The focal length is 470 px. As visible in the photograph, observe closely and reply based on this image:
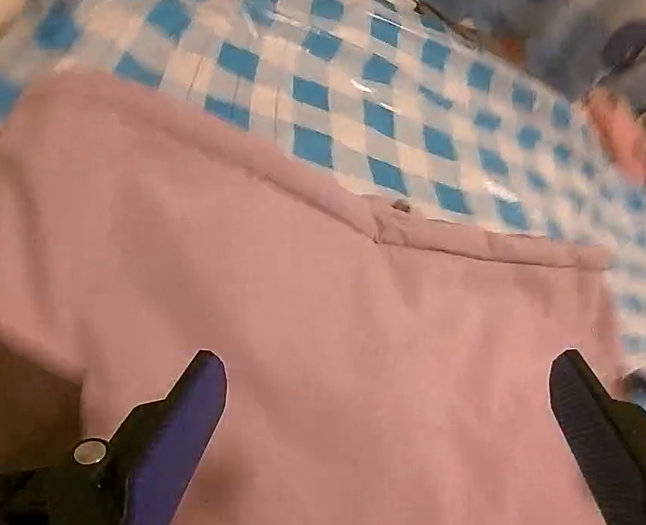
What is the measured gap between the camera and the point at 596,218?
0.85 meters

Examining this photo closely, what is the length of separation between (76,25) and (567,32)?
3.840ft

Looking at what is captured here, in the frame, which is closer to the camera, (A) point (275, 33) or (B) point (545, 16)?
(A) point (275, 33)

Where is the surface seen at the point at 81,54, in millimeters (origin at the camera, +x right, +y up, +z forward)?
(-260, 207, 406)

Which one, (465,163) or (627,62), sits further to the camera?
(627,62)

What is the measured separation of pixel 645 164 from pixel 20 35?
4.540ft

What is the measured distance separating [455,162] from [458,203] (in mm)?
88

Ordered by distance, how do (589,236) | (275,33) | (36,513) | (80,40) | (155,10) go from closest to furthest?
(36,513) < (80,40) < (155,10) < (275,33) < (589,236)

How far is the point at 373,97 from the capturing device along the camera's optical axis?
682 mm

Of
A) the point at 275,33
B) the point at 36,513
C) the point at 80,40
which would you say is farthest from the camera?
the point at 275,33

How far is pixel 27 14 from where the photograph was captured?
341 millimetres

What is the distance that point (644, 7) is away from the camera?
0.90 m

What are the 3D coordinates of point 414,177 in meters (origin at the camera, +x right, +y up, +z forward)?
(0.126, 0.118, 0.632)

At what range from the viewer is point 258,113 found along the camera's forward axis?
543 mm

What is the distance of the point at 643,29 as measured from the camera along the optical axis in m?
0.97

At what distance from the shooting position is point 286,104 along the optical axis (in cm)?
57.9

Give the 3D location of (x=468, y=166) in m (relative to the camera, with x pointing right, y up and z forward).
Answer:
(0.228, 0.152, 0.704)

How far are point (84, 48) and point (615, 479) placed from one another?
0.53 m

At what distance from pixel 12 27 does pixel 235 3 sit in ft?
1.17

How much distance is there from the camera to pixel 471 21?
1043mm

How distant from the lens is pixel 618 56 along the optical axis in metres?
1.05

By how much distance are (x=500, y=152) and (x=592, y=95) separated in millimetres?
647

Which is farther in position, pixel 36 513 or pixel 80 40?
pixel 80 40
